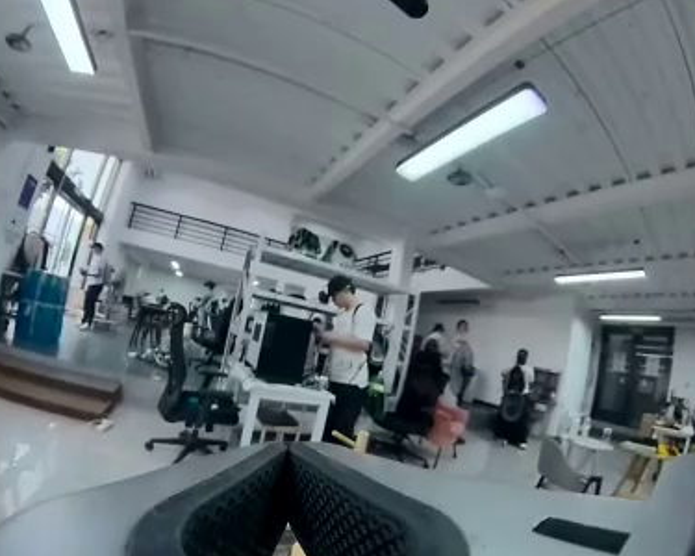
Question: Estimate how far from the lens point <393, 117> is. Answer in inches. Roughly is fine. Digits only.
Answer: 76

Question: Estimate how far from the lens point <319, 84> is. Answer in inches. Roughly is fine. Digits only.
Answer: 71

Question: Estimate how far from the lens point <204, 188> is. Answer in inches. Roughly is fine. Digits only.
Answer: 170

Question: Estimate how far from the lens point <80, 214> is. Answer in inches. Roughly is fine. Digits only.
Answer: 147

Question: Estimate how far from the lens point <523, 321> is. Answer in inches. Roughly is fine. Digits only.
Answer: 203

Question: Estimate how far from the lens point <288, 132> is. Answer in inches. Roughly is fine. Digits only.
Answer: 92

